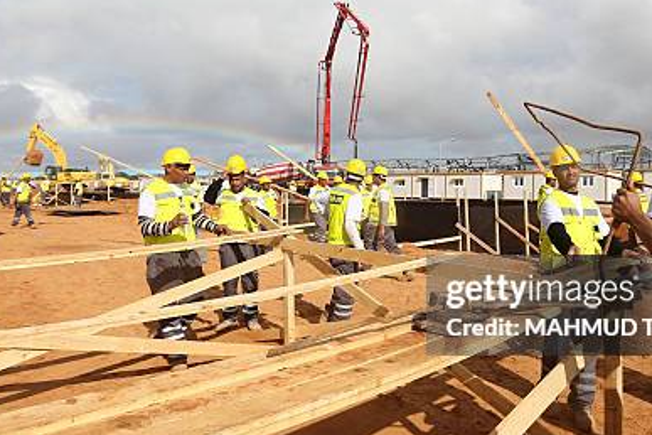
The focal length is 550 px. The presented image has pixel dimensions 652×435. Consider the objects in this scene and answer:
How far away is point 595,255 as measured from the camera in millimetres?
4022

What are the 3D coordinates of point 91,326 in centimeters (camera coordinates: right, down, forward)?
(-114, 53, 270)

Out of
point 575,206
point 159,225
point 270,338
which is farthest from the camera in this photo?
point 270,338

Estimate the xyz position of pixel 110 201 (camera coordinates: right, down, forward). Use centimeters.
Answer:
(-1391, -106, 3551)

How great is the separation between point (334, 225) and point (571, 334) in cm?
497

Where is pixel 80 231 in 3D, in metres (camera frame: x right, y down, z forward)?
(-9.06, 0.51, 20.34)

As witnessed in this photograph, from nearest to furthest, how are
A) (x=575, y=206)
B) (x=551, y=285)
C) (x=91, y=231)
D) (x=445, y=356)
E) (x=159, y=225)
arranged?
1. (x=445, y=356)
2. (x=551, y=285)
3. (x=575, y=206)
4. (x=159, y=225)
5. (x=91, y=231)

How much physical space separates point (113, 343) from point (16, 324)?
584 cm

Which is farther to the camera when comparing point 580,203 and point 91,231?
point 91,231

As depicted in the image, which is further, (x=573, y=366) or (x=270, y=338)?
(x=270, y=338)

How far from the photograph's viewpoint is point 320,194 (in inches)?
528

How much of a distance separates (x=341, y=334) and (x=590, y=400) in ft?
7.56

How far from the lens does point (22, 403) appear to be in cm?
502

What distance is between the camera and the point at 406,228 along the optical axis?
1899 centimetres

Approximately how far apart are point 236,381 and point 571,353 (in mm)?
1972

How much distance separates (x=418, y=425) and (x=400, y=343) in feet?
3.95

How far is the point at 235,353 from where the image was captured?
15.0ft

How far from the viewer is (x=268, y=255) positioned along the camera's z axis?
5.30m

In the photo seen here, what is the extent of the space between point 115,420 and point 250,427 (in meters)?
0.69

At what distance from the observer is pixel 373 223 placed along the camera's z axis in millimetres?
12015

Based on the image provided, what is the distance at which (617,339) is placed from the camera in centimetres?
360

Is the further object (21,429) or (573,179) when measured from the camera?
(573,179)

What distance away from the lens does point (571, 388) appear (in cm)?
470
